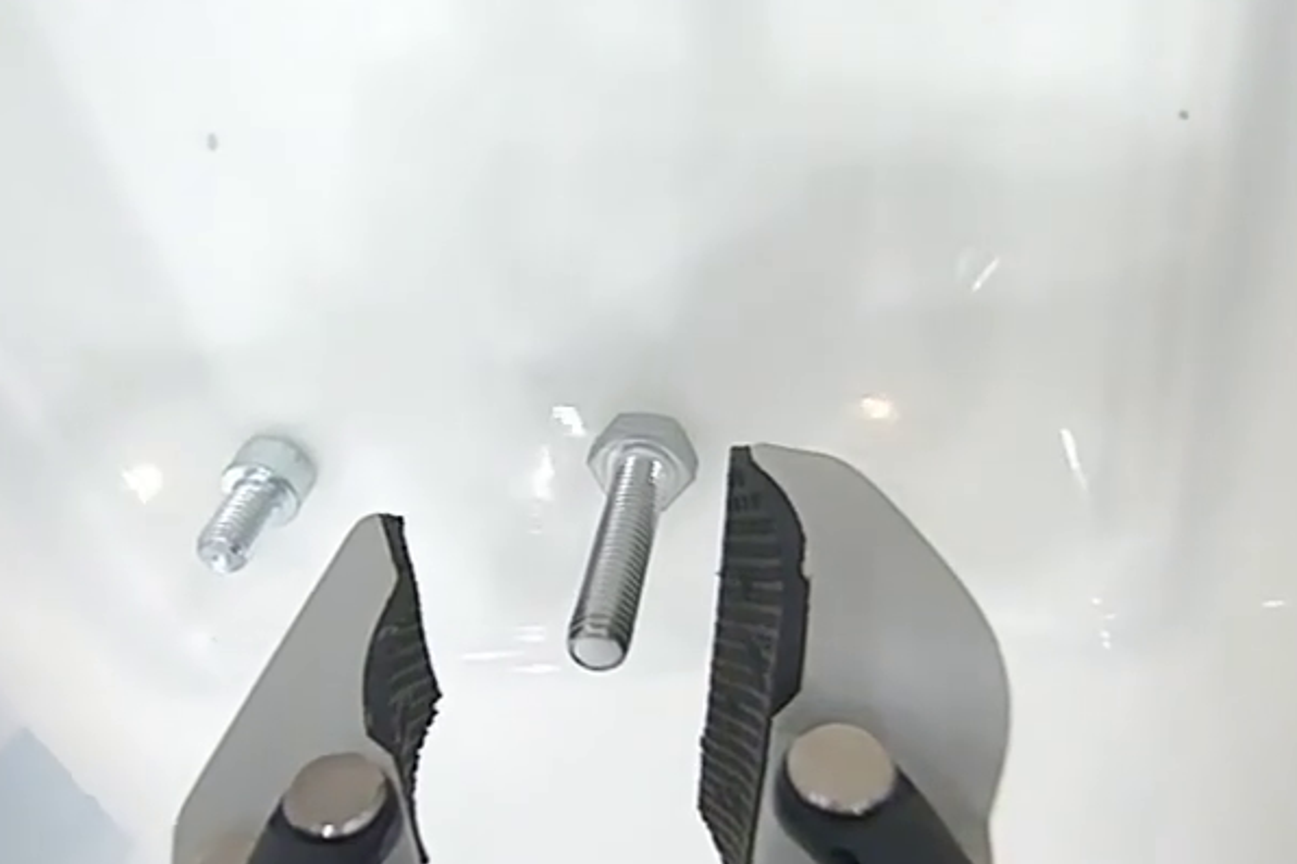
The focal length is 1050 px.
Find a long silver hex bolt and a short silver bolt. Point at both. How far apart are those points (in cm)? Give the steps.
Long silver hex bolt: pixel (616, 542), depth ~ 13.9 cm
Short silver bolt: pixel (251, 501), depth ~ 15.7 cm
Difference across the image ~ 5.6 cm
Depth difference = 15.7 - 13.9 = 1.8 cm
Straight-line distance = sqrt(difference across the image**2 + depth difference**2) = sqrt(5.6**2 + 1.8**2) = 5.9 cm
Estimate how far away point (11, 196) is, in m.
0.14
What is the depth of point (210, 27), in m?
0.12
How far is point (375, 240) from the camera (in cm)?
13.6
